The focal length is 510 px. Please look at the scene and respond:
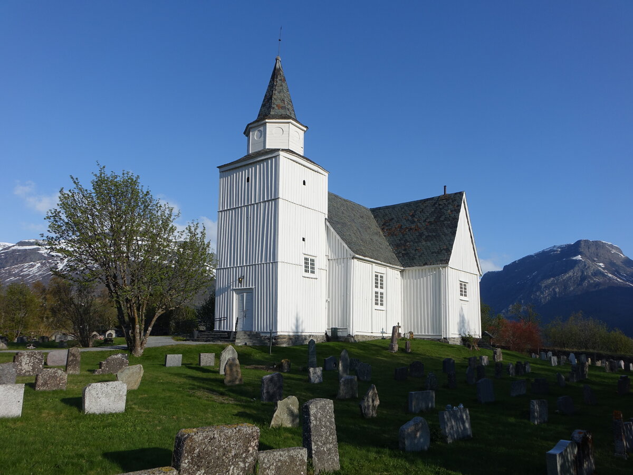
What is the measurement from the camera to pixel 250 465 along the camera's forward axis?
6582mm

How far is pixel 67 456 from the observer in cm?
764

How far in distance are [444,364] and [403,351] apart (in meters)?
7.87

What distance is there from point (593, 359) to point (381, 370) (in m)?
22.7

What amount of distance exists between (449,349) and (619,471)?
21.2 meters

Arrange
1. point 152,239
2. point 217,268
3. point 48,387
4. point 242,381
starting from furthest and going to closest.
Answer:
point 217,268, point 152,239, point 242,381, point 48,387

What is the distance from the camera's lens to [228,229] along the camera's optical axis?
3025 centimetres

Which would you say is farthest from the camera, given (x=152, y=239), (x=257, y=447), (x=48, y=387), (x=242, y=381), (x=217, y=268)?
(x=217, y=268)

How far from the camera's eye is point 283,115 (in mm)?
30672

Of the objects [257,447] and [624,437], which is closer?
[257,447]

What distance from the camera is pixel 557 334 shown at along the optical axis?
68.1 metres

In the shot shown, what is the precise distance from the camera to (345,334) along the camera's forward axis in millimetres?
29297

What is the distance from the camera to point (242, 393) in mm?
13547

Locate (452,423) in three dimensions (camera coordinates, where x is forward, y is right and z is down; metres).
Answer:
(9.62, 2.59, 3.54)

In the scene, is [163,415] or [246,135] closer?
[163,415]

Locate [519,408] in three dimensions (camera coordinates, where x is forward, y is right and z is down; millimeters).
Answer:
(13047, 5237, 4406)

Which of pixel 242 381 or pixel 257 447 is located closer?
pixel 257 447

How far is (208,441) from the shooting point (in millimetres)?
6227

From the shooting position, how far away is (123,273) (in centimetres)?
2247

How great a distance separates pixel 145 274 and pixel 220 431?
17348mm

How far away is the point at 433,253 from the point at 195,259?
16.4m

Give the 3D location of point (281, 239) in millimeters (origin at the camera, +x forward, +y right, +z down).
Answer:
(27875, -1906, 102)

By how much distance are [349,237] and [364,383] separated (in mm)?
15851
